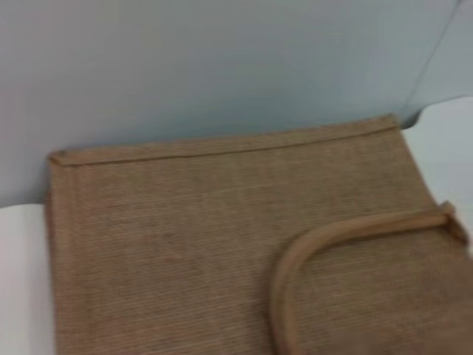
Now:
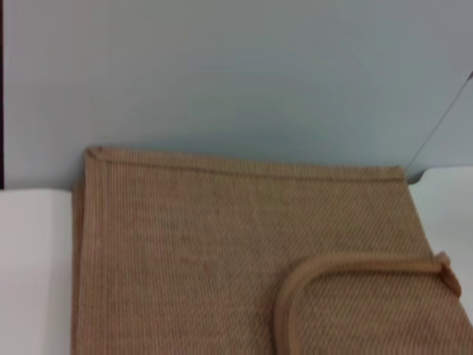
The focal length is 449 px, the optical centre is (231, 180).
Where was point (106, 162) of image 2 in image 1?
[72, 166]
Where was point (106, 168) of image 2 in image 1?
[72, 173]
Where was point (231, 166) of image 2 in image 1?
[208, 146]
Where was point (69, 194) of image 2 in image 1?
[40, 206]
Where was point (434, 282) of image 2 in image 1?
[441, 235]
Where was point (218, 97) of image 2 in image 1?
[179, 75]
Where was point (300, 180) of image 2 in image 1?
[284, 147]
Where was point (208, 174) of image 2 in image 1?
[183, 159]
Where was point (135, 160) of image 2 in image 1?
[102, 158]
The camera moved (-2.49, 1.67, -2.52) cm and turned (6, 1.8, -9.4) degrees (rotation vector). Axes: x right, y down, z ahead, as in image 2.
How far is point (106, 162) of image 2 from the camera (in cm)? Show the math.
Same point in image 1: (72, 166)
Lens distortion: small
With the camera's turn undone = (72, 166) rotated by (-6, -1.8, 9.4) degrees = (57, 186)
Disparity in x = 57 - 106 = -49 px
Pixels from centre = 57 - 231 = -174 px
Depth = (focal length × move right - pixels from centre × move ahead) / disparity = (449 × (-2.49) - (-174) × (-2.52)) / (-49) = (-1118.01 - 438.48) / (-49) = -1556.49 / (-49) = 31.8 cm
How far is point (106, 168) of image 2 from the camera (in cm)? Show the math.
Same point in image 1: (72, 173)
Lens distortion: small
With the camera's turn undone = (72, 173) rotated by (-6, -1.8, 9.4) degrees = (55, 193)
Disparity in x = 55 - 106 = -51 px
Pixels from centre = 55 - 231 = -176 px
Depth = (focal length × move right - pixels from centre × move ahead) / disparity = (449 × (-2.49) - (-176) × (-2.52)) / (-51) = (-1118.01 - 443.52) / (-51) = -1561.53 / (-51) = 30.6 cm
